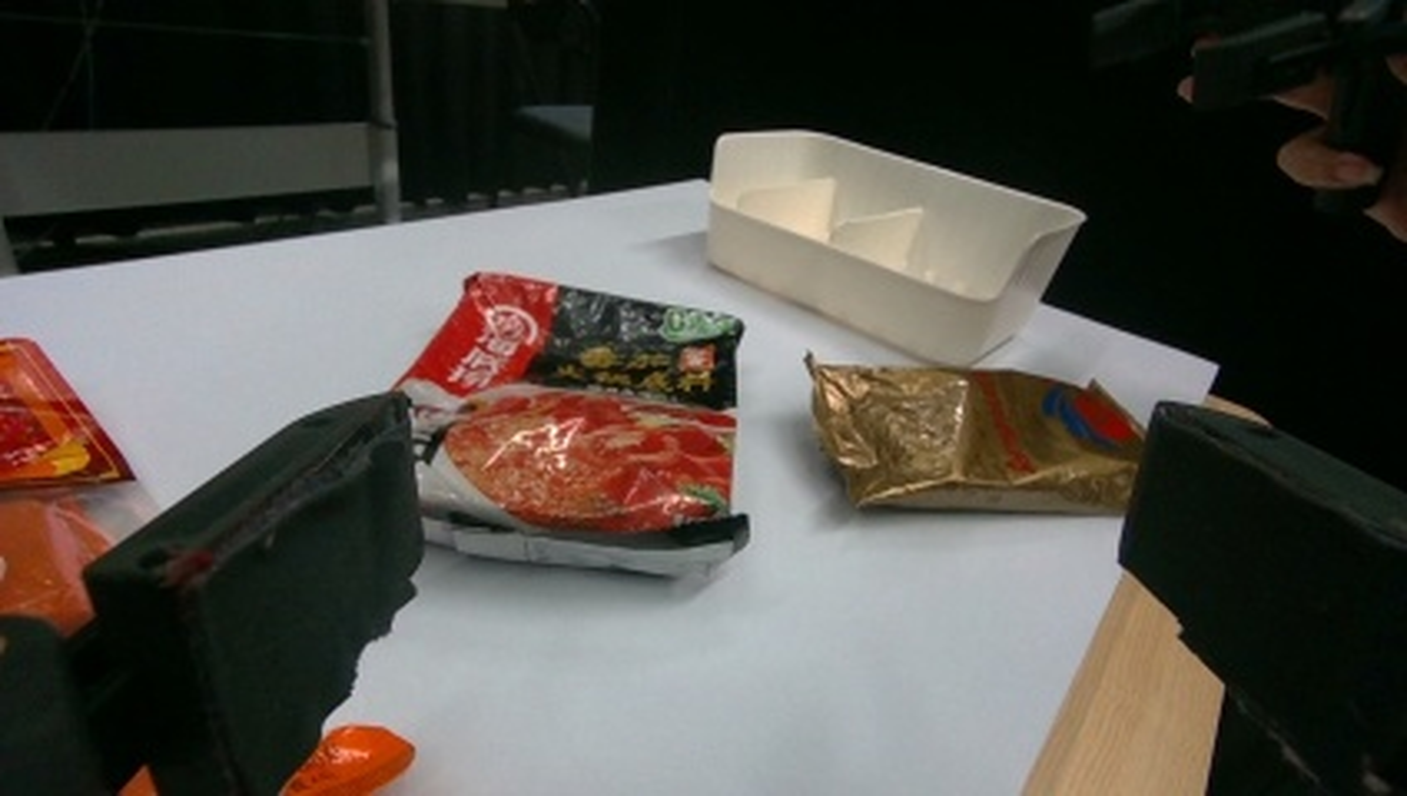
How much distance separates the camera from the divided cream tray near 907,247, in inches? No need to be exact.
roughly 21 in
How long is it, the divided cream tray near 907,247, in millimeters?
roughly 235 mm
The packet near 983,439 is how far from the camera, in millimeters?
roughly 324 mm
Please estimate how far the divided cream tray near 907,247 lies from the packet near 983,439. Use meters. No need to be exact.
roughly 0.26 m
